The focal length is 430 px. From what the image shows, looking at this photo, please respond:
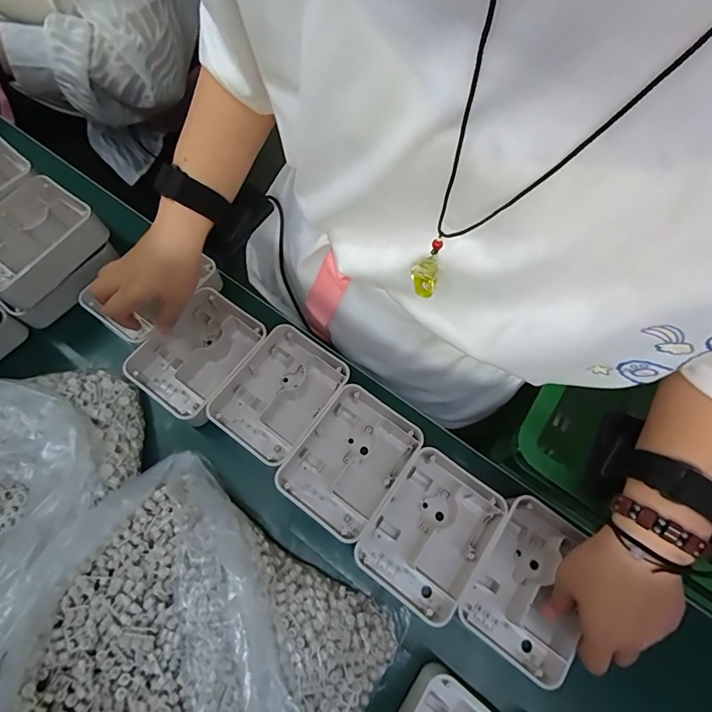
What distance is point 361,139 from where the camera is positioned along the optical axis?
0.211 metres

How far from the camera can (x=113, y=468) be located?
1.264 feet

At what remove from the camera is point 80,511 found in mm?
356

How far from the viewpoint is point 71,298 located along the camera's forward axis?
1.579 ft

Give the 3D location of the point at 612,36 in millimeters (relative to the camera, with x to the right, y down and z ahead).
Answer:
(81, -101, 133)

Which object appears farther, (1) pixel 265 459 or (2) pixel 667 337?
(1) pixel 265 459

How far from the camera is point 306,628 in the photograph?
339mm

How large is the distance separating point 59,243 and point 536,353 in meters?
0.461

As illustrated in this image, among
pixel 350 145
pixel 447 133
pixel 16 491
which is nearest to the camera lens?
pixel 447 133

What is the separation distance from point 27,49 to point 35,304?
1.351 feet

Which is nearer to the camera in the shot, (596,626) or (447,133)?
(447,133)

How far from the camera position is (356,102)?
19.5 cm

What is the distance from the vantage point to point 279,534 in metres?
0.426

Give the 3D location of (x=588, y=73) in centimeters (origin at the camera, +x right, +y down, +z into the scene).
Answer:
(7.9, -9.6, 14.3)

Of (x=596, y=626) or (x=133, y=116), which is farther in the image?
(x=133, y=116)

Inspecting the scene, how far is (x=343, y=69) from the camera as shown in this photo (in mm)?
185

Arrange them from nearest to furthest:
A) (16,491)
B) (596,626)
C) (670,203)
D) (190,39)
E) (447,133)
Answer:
(670,203), (447,133), (596,626), (16,491), (190,39)

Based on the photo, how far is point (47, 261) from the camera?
0.430 meters

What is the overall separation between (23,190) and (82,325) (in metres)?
0.160

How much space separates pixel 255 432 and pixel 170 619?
0.174 metres

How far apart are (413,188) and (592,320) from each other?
10.8cm

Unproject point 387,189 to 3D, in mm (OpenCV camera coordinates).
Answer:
(17, -90, 229)

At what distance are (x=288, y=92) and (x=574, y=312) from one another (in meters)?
0.205
